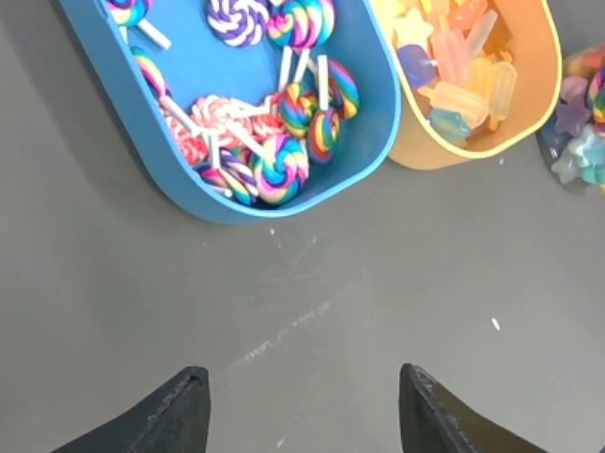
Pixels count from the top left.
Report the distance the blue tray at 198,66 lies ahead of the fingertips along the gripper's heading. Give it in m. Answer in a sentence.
The forward offset of the blue tray at 198,66 from the gripper's fingertips along the gripper's pointing direction is 0.141 metres.

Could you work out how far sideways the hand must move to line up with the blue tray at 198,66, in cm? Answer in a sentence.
In the left-right direction, the blue tray at 198,66 is displaced from the claw by 4.2 centimetres to the left.

